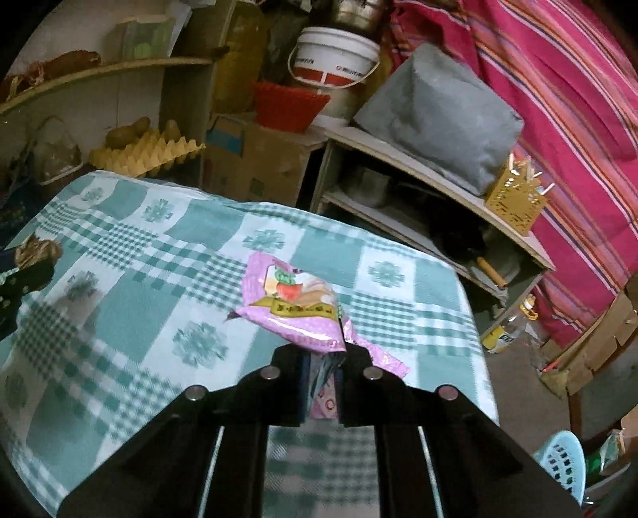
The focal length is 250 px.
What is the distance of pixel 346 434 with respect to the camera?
0.515ft

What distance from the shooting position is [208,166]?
2.201 ft

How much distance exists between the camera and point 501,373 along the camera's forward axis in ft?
2.757

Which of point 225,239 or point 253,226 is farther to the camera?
point 253,226

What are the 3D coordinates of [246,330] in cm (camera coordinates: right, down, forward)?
(-6.5, 6.1, 20.5)

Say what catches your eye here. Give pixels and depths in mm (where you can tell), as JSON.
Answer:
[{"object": "pink wrapper", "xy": [291, 303]}, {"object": "brown paper ball", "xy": [34, 253]}, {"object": "tablecloth", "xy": [140, 319], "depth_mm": 175}]

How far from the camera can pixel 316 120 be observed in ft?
2.352

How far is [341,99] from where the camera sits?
0.707 metres

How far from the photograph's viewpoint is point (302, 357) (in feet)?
0.289

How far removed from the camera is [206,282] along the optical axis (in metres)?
0.228

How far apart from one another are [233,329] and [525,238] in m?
0.739

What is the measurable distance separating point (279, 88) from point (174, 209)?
1.537 ft

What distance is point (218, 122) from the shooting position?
23.16 inches

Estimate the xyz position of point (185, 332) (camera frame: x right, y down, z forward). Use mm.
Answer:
(-116, 62, 183)

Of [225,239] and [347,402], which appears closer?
[347,402]

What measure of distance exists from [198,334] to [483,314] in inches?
35.27

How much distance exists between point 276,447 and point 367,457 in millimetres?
71

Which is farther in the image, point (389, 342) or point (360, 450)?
point (389, 342)
